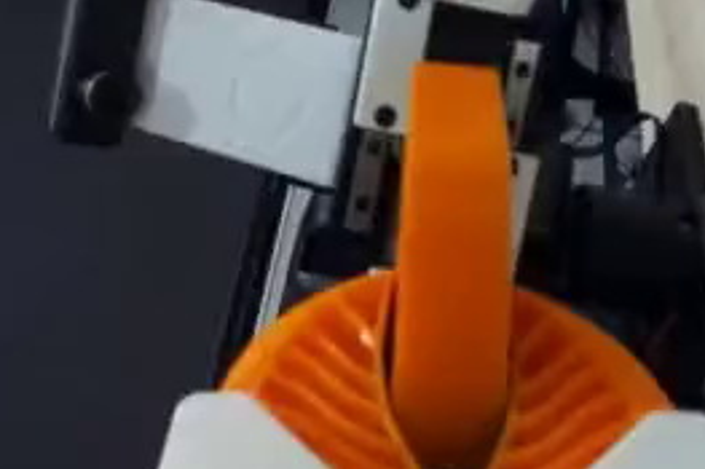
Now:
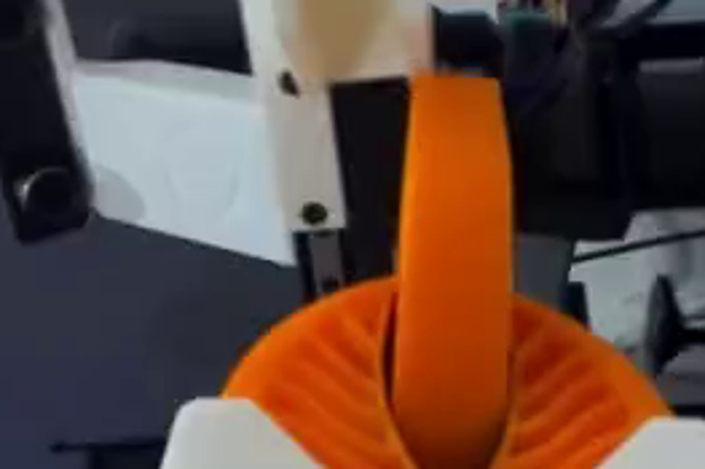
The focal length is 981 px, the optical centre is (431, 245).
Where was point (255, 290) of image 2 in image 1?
[42, 385]
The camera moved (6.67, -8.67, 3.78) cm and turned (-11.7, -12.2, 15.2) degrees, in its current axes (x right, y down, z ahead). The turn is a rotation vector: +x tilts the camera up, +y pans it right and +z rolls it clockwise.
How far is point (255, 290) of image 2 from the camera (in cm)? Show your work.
Same point in image 1: (42, 385)
Lens distortion: small
Without the rotation = (42, 385) rotated by (11.7, 12.2, -15.2) degrees = (291, 247)
Parallax in y = 247 - 290 = -43 px
Pixels from centre = 247 - 245 = 2 px
Depth = (focal length * move down - pixels from centre * move ahead) / parallax = (981 * (-8.67) - 2 * 3.78) / (-43) = (-8505.27 - 7.56) / (-43) = -8512.83 / (-43) = 198.0 cm
